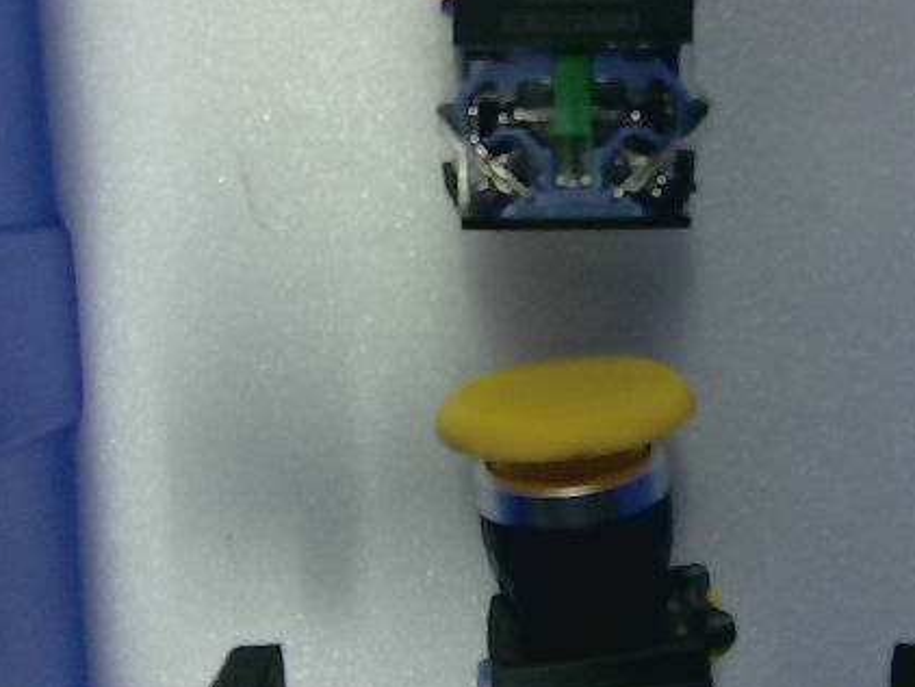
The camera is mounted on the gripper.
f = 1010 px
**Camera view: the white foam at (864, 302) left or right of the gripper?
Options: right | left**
right

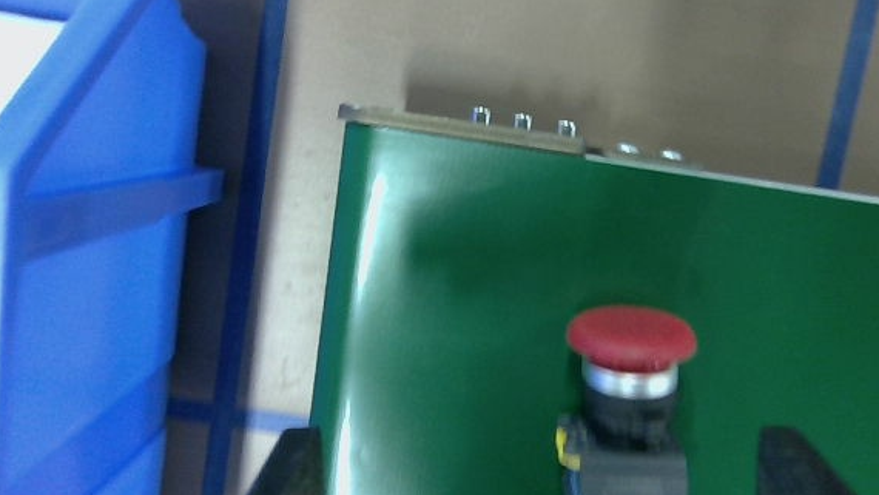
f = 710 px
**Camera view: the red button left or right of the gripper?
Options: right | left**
right

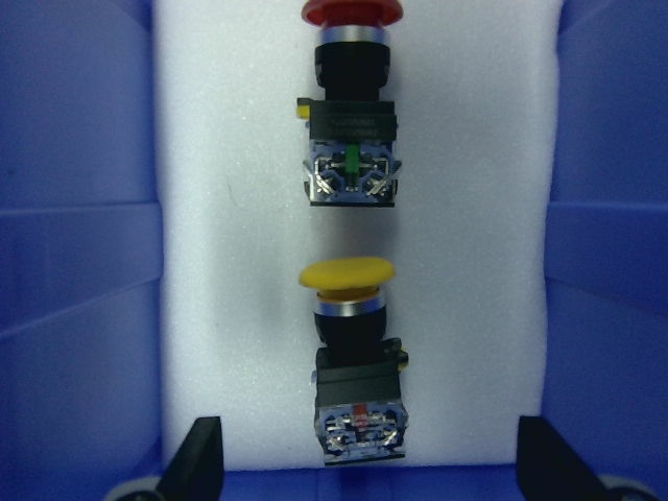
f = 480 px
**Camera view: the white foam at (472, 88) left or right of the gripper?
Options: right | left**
right

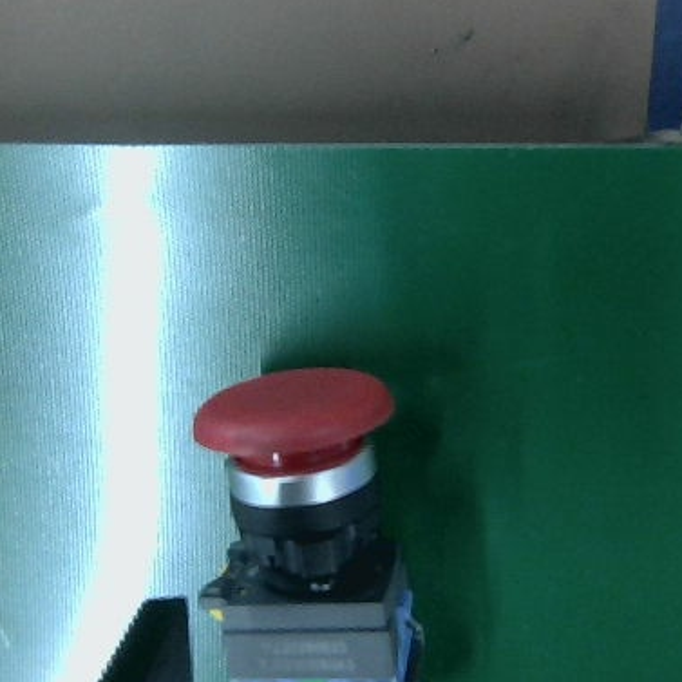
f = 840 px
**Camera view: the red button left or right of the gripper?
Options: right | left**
left

